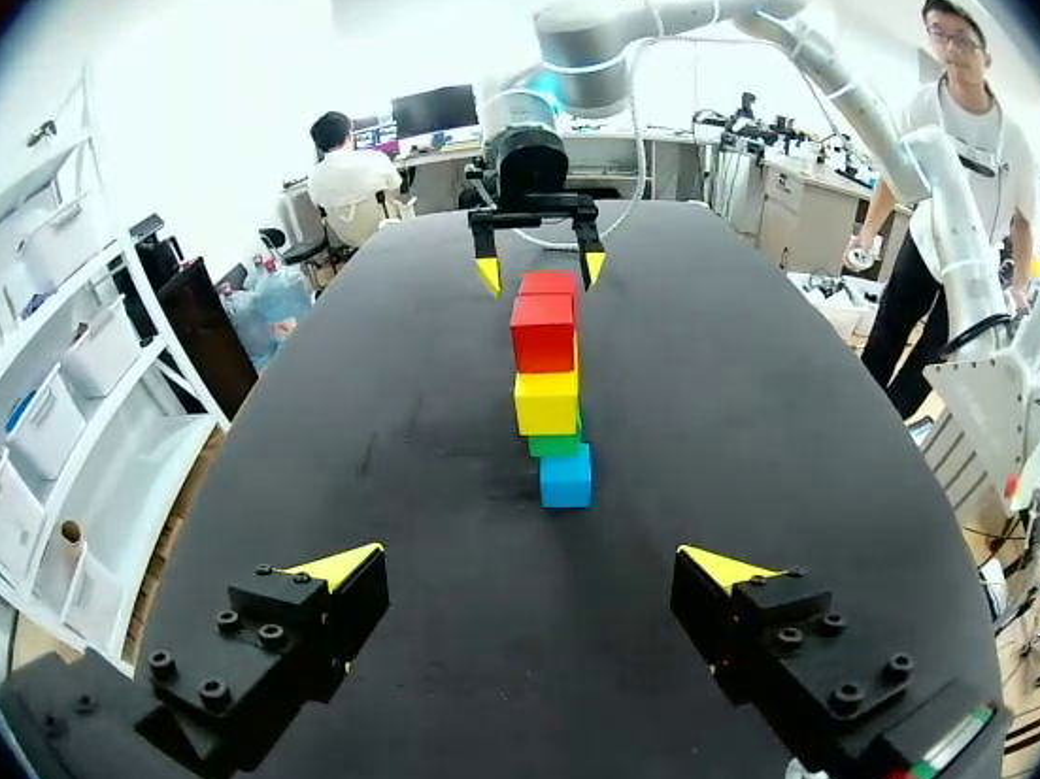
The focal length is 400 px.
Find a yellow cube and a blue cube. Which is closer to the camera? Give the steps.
Yellow cube: at (544, 397), depth ≈ 19.6 cm
Blue cube: at (567, 478), depth ≈ 22.9 cm
Compare the depths: 19.6 < 22.9
Closer: yellow cube
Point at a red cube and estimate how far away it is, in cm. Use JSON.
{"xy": [540, 321], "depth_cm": 18.9}
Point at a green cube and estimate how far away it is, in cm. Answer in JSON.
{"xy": [544, 446], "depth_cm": 23.0}
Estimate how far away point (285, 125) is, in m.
1.966
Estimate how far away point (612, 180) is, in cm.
249.1
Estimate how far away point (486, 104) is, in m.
0.392
